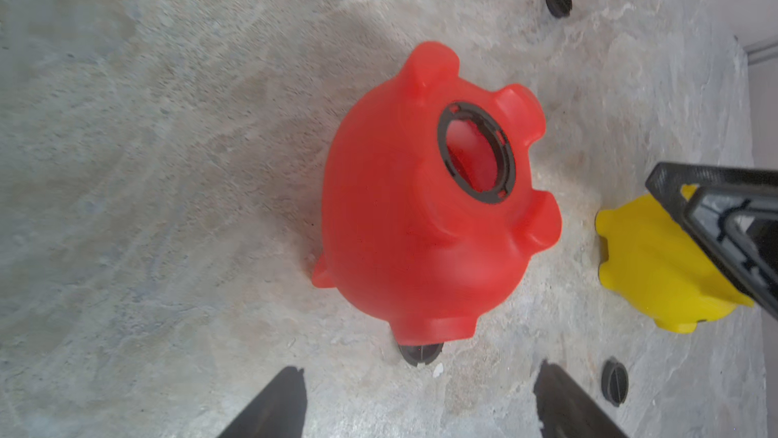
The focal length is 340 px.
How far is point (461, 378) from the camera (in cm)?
23.2
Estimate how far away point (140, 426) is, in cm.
14.3
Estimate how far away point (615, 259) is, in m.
0.319
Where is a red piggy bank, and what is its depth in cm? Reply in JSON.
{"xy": [415, 220], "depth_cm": 11.1}
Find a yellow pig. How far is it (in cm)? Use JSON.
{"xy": [655, 273], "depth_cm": 28.9}
